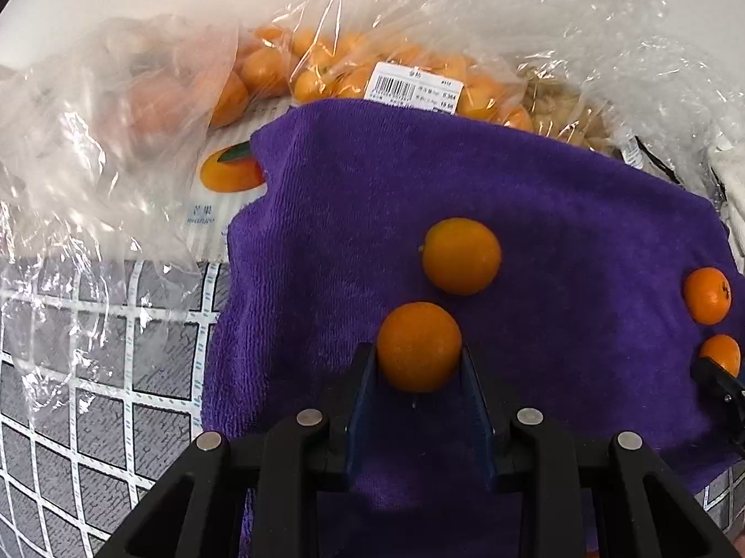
Before the grasp: does the small kumquat at pixel (419,346) fit within a 2 cm grip aperture? (Y/N) N.
Which one is more in the foreground, the purple towel at pixel (561,227) or the small kumquat at pixel (419,346)? The small kumquat.
Give me the range from the camera to the grey checked cover at pixel (162,358). Use cm. 11.3 cm.
